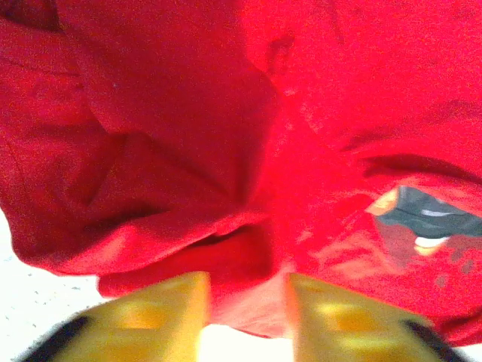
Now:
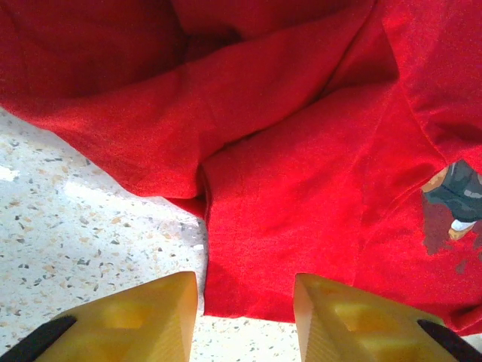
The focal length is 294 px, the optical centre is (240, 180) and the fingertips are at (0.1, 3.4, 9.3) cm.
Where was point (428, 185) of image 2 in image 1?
[378, 210]
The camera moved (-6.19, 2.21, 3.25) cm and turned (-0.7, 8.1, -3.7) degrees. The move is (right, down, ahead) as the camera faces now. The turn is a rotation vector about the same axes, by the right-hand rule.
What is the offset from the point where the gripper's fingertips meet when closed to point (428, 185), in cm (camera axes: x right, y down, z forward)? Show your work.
Same point in image 1: (378, 210)
Lens distortion: small
Without the rotation = (378, 210) rotated by (0.7, -8.1, 3.7) degrees = (328, 212)
Shift in x = 328 - 428 = -100 px
Pixels from centre = 328 - 240 = 88 px
Depth = (focal length * move right - pixels from centre * move ahead) / shift = (294 * (-6.19) - 88 * 3.25) / (-100) = (-1819.86 - 286) / (-100) = -2105.86 / (-100) = 21.1 cm
Right of the camera: about 13.7 cm
Down from the camera: about 0.4 cm
Offset = (right, down, depth) - fingertips = (13.7, 0.4, 21.1) - (0.1, 3.4, 9.3) = (13.6, -3.0, 11.8) cm
Would closing now pinch that exact spot? no
